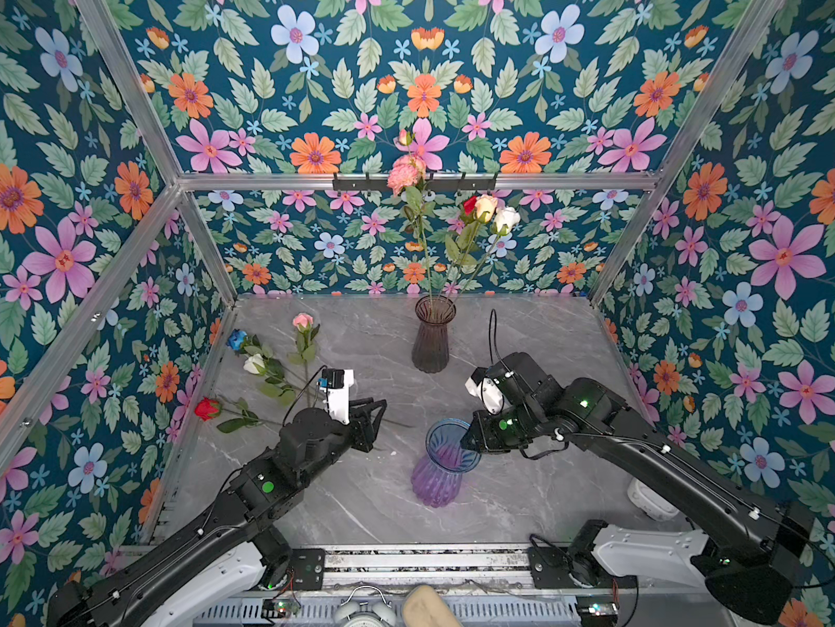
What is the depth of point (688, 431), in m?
0.89
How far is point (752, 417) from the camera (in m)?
0.74
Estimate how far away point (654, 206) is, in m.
0.98
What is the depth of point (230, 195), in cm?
98.8
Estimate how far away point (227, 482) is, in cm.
52.3
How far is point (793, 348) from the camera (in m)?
0.66
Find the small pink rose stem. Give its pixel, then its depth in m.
(305, 353), 1.066 m
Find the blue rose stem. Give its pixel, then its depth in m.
(238, 340), 1.058 m
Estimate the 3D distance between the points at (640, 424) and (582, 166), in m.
0.71
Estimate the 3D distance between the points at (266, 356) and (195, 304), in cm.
25.7
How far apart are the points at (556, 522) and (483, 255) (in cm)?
72.1
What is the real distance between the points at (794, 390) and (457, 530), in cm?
65.6
